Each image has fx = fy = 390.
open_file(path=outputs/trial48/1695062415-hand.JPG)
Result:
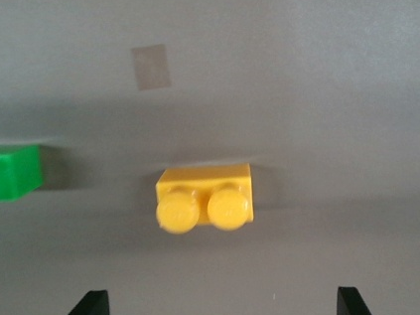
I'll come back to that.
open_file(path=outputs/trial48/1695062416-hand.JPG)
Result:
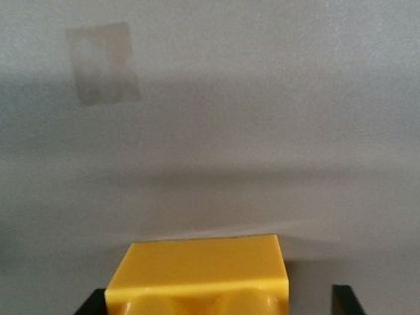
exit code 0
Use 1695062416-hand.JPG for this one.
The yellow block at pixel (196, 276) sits 5.4 inches from the camera.
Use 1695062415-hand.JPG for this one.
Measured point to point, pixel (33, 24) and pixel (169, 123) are 4.5 inches apart.
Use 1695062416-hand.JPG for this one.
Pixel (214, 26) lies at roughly 5.8 inches from the camera.
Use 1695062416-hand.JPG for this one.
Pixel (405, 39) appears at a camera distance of 5.7 inches.
